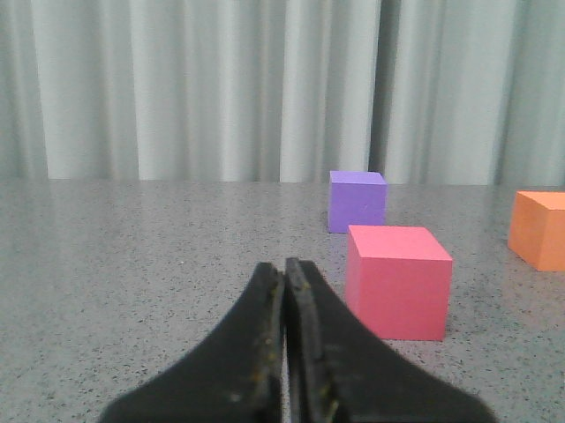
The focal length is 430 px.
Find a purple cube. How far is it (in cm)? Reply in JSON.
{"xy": [357, 193], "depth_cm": 47.8}
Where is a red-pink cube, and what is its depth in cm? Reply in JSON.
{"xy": [399, 266], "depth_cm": 28.5}
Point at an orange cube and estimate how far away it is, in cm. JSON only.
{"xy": [536, 238], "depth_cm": 41.3}
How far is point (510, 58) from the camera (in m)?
0.68
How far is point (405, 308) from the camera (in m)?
0.29
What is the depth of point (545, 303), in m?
0.35
